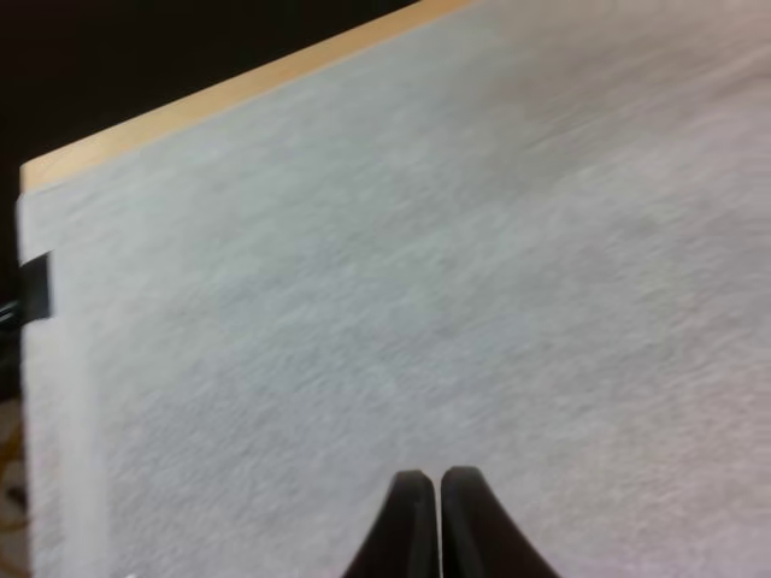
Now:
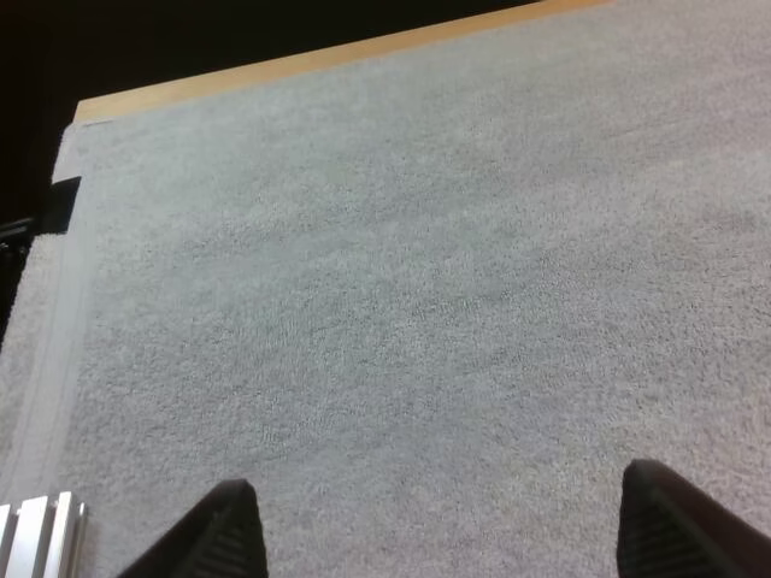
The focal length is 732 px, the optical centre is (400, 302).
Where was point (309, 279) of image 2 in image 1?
[284, 336]
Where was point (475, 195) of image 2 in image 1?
[415, 227]
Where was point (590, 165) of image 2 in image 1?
[511, 182]
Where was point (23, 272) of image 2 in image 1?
[25, 366]
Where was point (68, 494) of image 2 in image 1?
[133, 575]
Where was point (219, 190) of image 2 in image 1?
[183, 252]
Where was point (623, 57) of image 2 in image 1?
[527, 55]
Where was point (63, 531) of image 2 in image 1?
out of view
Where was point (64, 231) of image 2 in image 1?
[51, 315]
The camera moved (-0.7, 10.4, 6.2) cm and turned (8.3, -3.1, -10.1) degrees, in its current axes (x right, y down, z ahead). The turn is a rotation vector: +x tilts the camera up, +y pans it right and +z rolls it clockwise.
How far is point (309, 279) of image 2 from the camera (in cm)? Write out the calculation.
Match in image 1: (284, 336)
Lens distortion: small
With the camera's turn undone = (284, 336) rotated by (-8.3, 3.1, 10.1) degrees = (309, 425)
Shift in y = 425 − 279 = 146 px
Pixels from centre = 425 − 302 = 123 px
Depth = (focal length × move down − pixels from centre × move ahead) ÷ shift = (732 × 10.4 − 123 × 6.2) ÷ 146 = (7612.8 − 762.6) ÷ 146 = 6850.2 ÷ 146 = 46.9 cm
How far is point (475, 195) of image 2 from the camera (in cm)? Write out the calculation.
Match in image 1: (415, 227)
Lens distortion: small
With the camera's turn undone = (415, 227) rotated by (-8.3, 3.1, 10.1) degrees = (458, 340)
Shift in y = 340 − 195 = 145 px
Pixels from centre = 340 − 302 = 38 px
Depth = (focal length × move down − pixels from centre × move ahead) ÷ shift = (732 × 10.4 − 38 × 6.2) ÷ 145 = (7612.8 − 235.6) ÷ 145 = 7377.2 ÷ 145 = 50.9 cm
